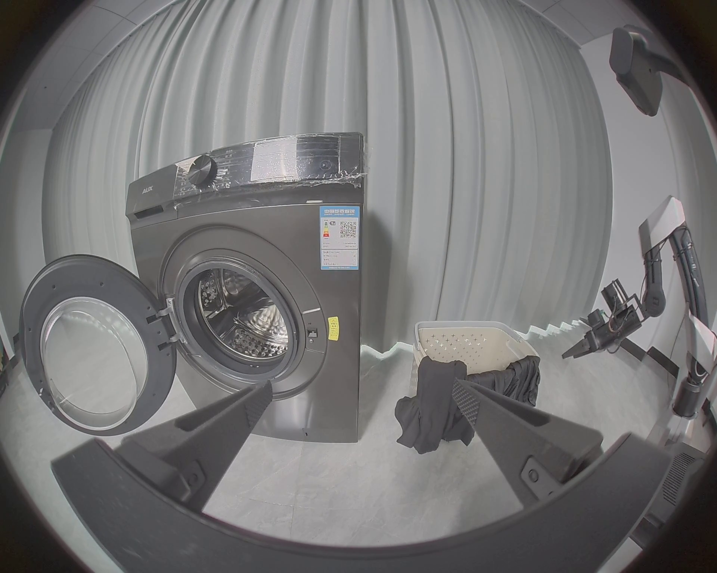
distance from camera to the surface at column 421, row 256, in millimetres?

928

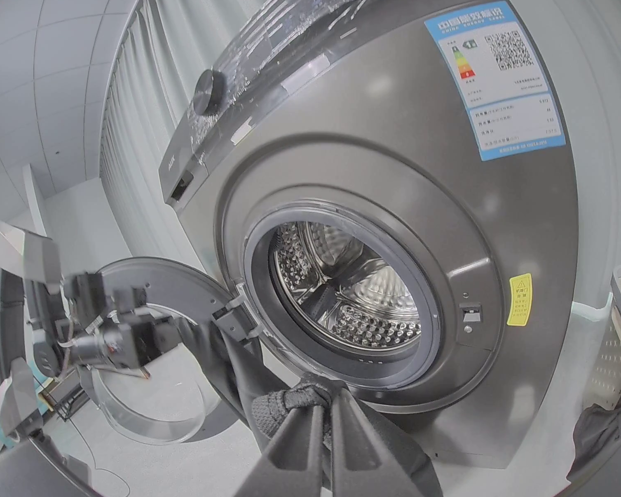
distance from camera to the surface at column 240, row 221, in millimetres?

327

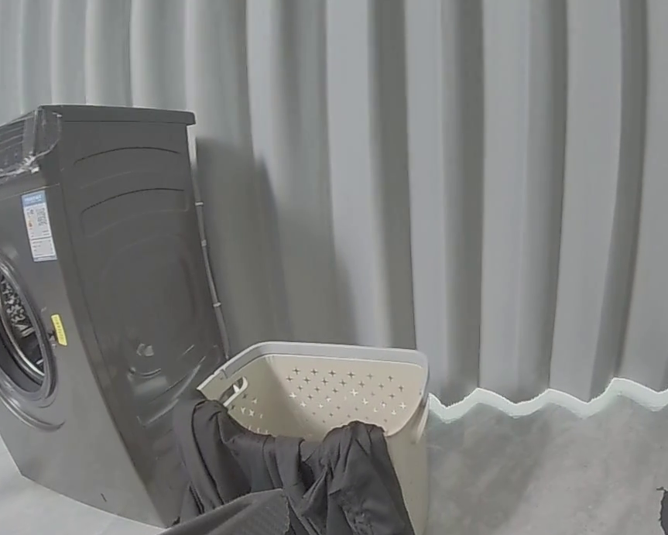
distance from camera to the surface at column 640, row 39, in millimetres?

709

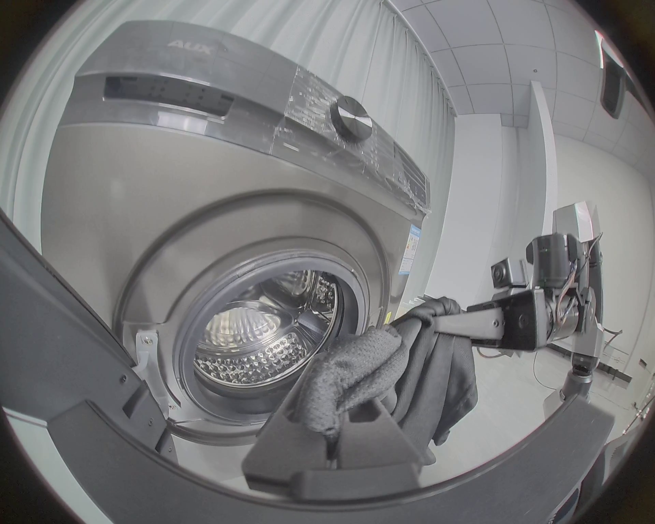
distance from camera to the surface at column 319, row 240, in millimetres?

228

